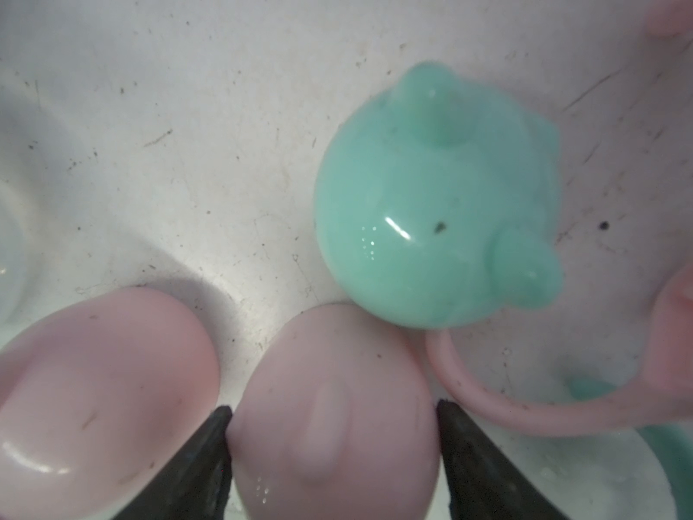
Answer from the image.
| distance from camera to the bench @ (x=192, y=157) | 107 millimeters |
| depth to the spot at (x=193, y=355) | 106 millimeters |
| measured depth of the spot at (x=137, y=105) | 107 millimeters |
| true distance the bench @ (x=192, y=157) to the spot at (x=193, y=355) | 70 millimeters |
